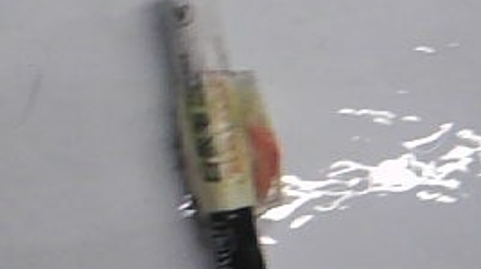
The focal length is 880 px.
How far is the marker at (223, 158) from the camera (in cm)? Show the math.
Physical size ~ 2.0 cm
Edge pixels: (183, 164), (251, 155)
Size in pixels = sqrt((251 - 183)**2 + (164 - 155)**2) = 69 px
Depth = focal length * physical size / size in pixels = 880 * 2.0 / 69 = 25.5 cm
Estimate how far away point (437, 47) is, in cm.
29.1
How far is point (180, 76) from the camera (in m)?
0.253
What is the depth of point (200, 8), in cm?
24.8
